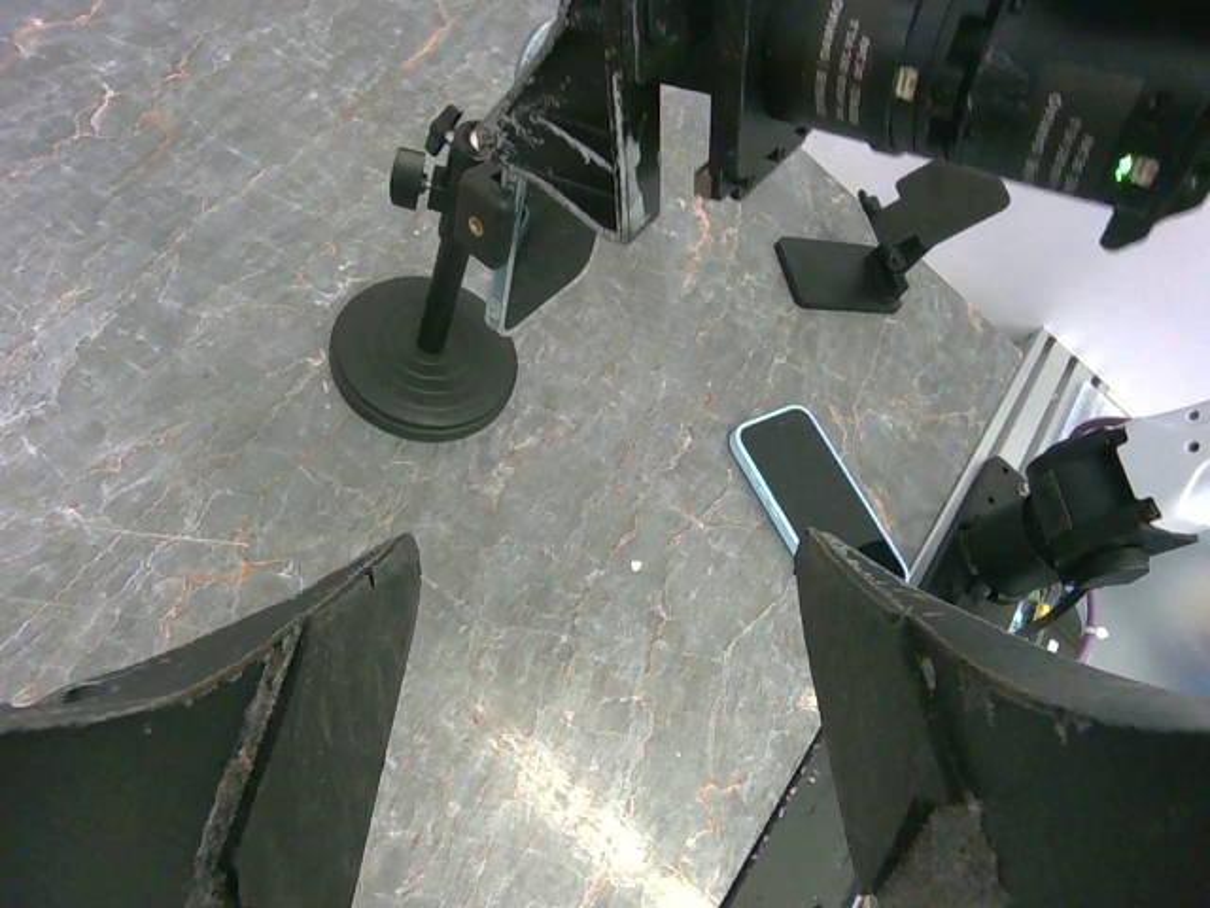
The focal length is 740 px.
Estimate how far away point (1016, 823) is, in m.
0.067
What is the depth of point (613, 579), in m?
0.442
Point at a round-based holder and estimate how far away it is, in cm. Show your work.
Pixel: (422, 396)
Opposite edges: (334, 332), (512, 388)
Size in the image = √((512 − 334)² + (388 − 332)²) = 187 px
Real size ≈ 10.9 cm
Depth = focal length × real size / size in the image = 740 × 10.9 / 187 = 43.1 cm
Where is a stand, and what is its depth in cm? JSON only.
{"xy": [948, 199], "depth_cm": 56.4}
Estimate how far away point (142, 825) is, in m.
0.063
